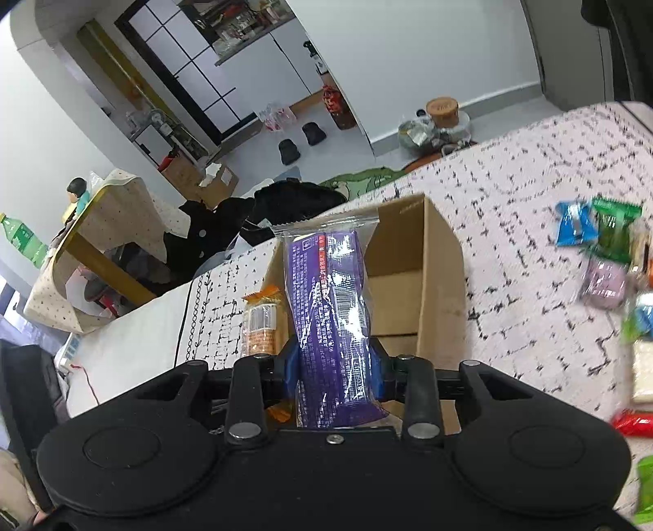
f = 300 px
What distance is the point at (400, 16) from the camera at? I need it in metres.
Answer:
Approx. 0.854 metres.
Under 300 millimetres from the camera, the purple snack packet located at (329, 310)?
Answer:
Yes.
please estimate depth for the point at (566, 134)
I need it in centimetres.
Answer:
Approx. 28.7 centimetres.
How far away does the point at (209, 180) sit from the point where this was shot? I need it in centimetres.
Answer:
Approx. 175.5 centimetres.
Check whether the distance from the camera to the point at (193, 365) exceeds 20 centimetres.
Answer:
No.
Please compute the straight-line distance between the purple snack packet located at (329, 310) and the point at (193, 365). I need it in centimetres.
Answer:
Approx. 6.3 centimetres.
